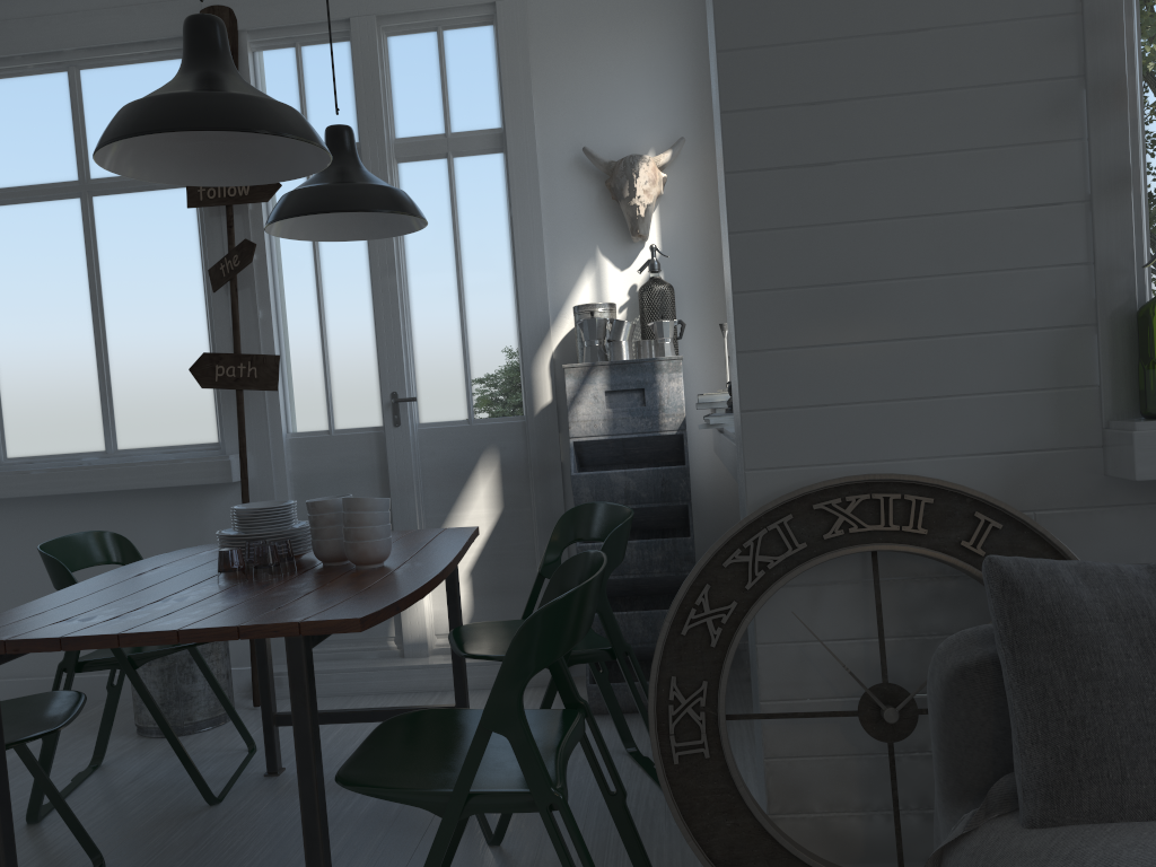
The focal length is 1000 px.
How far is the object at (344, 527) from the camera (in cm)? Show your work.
Endpoints: (311, 533), (392, 533)
Real size ≈ 24.7 cm
Size in pixels = 392 − 311 = 81 px
Depth = focal length × real size ÷ size in pixels = 1000 × 24.7 ÷ 81 = 304.9 cm
